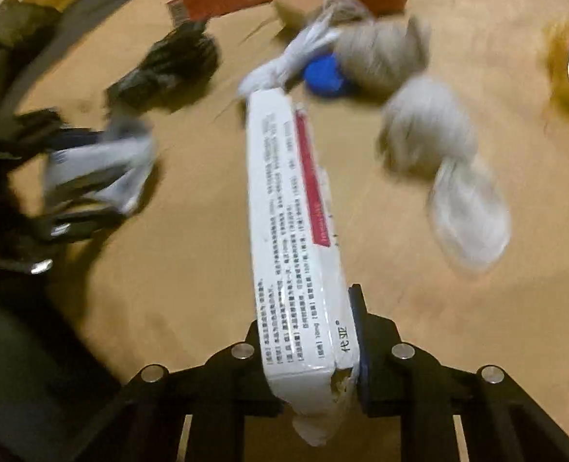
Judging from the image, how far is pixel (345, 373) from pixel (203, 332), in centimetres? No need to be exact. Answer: 9 cm
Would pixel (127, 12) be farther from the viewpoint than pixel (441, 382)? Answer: Yes
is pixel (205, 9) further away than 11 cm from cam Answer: Yes
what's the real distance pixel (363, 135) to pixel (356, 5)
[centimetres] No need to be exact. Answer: 13 cm
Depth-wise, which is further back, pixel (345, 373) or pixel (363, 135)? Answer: Pixel (363, 135)
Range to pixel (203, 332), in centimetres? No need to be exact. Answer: 14 cm
